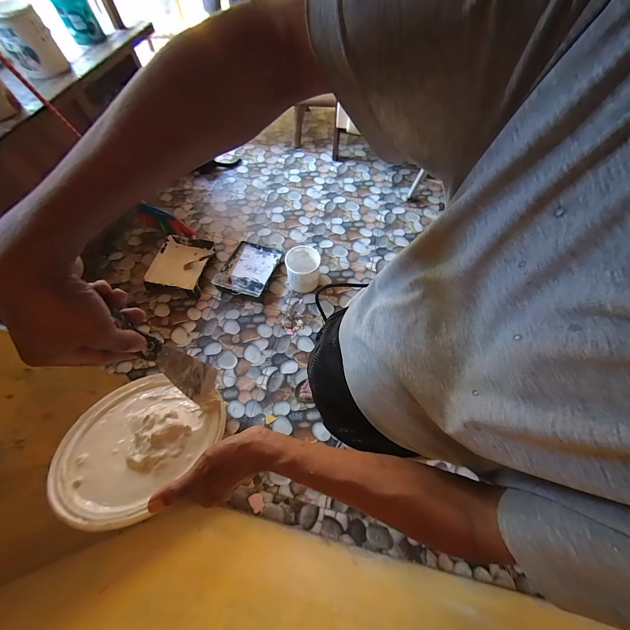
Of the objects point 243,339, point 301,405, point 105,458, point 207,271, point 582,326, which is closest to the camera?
point 582,326

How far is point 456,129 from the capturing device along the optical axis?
8.80 inches

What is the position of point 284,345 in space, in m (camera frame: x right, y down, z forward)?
(-0.156, 0.158, 1.422)

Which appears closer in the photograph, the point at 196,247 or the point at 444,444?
the point at 444,444

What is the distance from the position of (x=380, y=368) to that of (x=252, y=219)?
1.75 m

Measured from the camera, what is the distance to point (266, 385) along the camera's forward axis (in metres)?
1.34

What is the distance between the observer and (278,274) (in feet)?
5.28

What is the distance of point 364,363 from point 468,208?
193mm

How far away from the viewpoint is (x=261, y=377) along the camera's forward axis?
1351 mm

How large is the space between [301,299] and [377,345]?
1.26m

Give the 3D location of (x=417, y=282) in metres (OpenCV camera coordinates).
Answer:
(0.105, -0.033, 0.282)

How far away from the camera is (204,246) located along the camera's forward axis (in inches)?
66.44

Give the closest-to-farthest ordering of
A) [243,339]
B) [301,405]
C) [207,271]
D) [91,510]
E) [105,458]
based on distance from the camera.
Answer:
[91,510] → [105,458] → [301,405] → [243,339] → [207,271]

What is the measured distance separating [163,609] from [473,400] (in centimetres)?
60.1

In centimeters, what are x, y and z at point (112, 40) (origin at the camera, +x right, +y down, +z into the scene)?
(-100.5, -135.8, 135.8)

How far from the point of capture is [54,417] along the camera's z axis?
437mm

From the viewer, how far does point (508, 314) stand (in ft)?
0.68

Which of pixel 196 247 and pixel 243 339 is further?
pixel 196 247

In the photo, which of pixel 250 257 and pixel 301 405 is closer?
pixel 301 405

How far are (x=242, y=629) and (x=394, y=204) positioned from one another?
6.652 ft

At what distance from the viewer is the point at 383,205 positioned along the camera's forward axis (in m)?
1.88

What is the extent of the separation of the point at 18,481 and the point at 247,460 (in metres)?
0.41

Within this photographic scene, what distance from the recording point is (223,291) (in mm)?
1559
